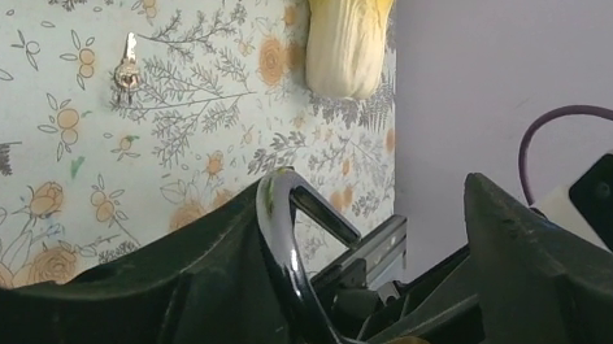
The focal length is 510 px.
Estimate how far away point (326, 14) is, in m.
0.493
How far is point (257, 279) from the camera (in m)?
0.103
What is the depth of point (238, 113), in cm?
42.4
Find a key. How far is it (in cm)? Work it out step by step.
Position in the image: (126, 75)
Edge pixels: (126, 38), (126, 98)
Size in the image = 98 - 38 = 60 px
Actual size ~ 3.7 cm
Depth = focal length * actual size / size in the image = 510 * 3.7 / 60 = 31.4 cm
